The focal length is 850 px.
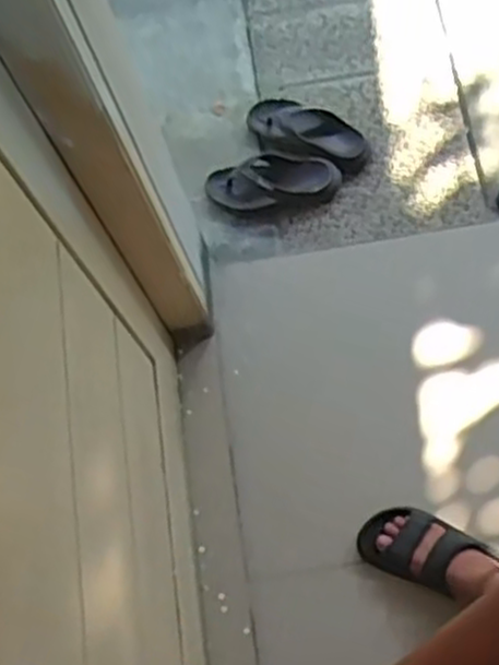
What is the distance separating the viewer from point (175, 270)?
1354mm

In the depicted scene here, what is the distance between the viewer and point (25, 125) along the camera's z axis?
37.92 inches

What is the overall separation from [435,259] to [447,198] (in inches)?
5.26

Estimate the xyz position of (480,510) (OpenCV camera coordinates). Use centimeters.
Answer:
(41.2, 31.7, 146.7)

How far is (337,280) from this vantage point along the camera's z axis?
170.1cm

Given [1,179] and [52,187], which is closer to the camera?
[1,179]

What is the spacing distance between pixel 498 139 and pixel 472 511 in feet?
2.554

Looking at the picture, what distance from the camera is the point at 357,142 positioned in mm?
1759

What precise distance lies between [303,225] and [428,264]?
26.5 cm

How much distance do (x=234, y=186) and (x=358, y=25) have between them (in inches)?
19.78

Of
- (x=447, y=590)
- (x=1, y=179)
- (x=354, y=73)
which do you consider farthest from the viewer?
(x=354, y=73)

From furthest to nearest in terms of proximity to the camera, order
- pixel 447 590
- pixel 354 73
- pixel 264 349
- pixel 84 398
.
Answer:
pixel 354 73
pixel 264 349
pixel 447 590
pixel 84 398

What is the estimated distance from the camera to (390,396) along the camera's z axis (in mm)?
1643

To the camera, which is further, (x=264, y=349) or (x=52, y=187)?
(x=264, y=349)

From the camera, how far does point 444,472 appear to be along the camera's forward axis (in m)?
1.497

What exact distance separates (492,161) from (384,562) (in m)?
0.848

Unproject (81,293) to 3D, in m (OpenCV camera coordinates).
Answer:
(-0.201, -0.046, 1.063)

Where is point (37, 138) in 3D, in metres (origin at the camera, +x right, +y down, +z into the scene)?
(-0.233, -0.215, 0.994)

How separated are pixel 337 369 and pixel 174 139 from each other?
0.604 m

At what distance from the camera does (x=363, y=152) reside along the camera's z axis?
5.766ft

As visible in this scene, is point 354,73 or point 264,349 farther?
point 354,73

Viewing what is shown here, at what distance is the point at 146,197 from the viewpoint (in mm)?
1183

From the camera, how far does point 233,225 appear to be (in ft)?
5.674
